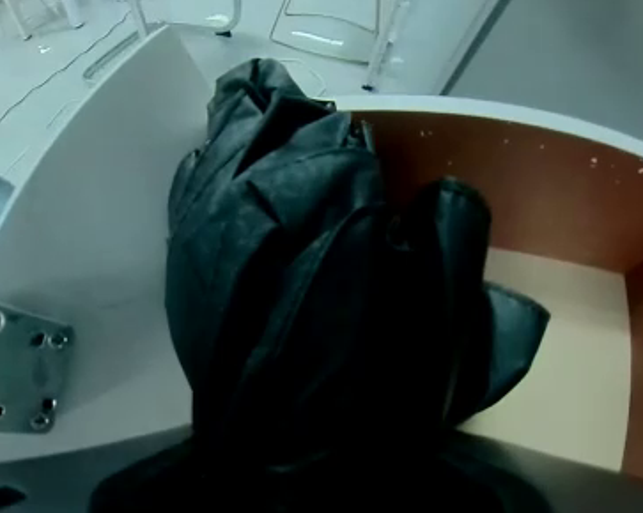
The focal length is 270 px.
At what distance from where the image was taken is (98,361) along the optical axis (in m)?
0.081

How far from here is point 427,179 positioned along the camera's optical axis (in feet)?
0.431

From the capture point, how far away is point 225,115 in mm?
100

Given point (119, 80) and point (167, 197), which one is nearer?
point (119, 80)

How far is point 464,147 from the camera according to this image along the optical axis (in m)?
0.108

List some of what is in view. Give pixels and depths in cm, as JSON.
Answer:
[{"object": "black umbrella", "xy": [323, 287], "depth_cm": 7.0}]

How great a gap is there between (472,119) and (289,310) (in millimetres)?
103

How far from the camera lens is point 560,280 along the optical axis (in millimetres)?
142

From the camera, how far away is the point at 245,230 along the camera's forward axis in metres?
0.073

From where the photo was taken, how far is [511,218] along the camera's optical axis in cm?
13.5

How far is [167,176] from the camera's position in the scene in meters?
0.109

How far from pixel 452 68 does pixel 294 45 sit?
0.878 metres

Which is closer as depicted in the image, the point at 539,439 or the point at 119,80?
the point at 119,80

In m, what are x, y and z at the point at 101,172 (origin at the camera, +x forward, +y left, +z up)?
(0.080, 0.079, 0.033)

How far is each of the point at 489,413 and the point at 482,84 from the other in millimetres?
460

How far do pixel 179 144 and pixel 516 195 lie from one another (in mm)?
166

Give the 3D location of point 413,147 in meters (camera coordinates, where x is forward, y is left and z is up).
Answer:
(0.117, -0.042, 0.051)
